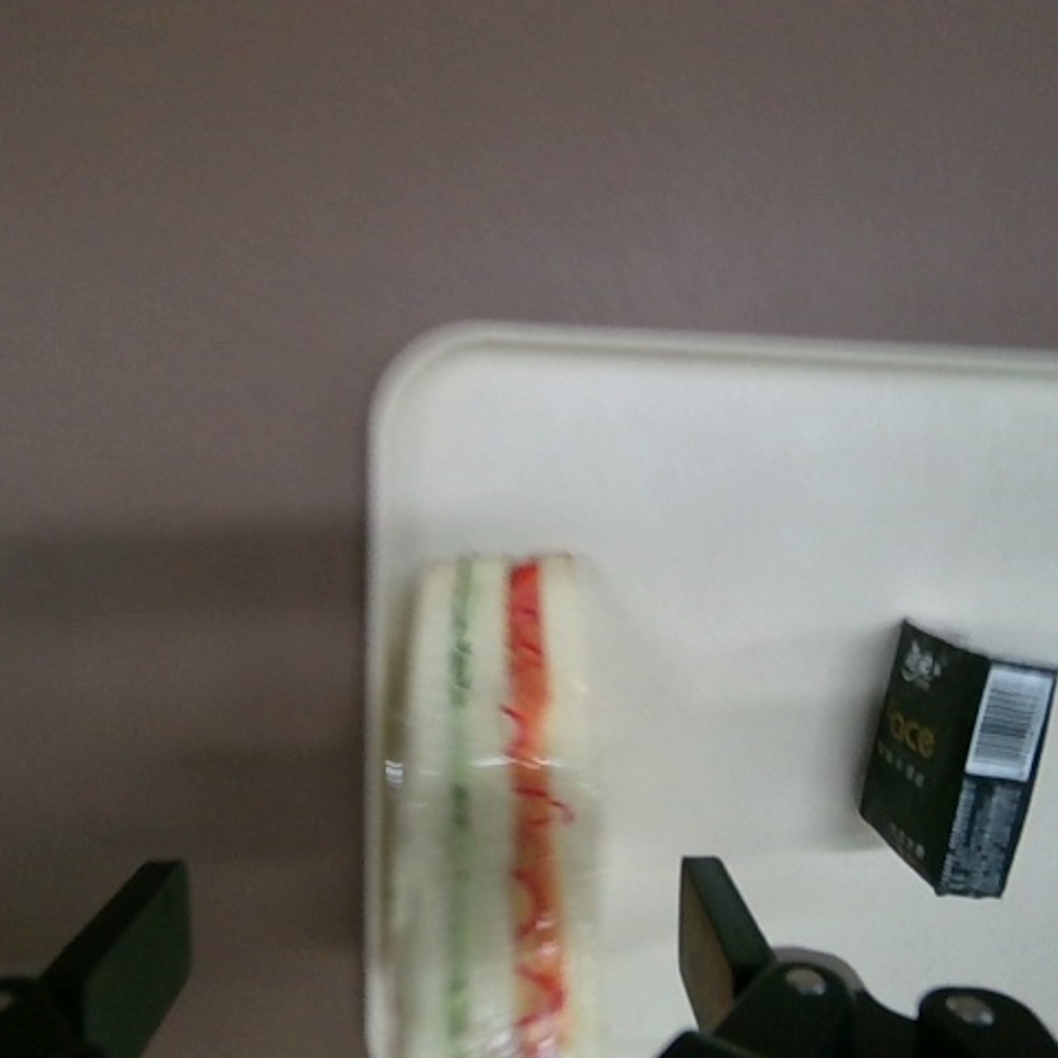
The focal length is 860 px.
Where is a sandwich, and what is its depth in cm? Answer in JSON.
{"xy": [494, 807], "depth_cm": 22.6}
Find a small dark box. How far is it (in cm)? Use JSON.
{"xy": [957, 757], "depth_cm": 26.1}
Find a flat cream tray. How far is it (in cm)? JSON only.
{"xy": [765, 463], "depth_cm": 29.2}
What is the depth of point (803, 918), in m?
0.311
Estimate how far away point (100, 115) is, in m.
0.262
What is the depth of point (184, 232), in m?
0.268
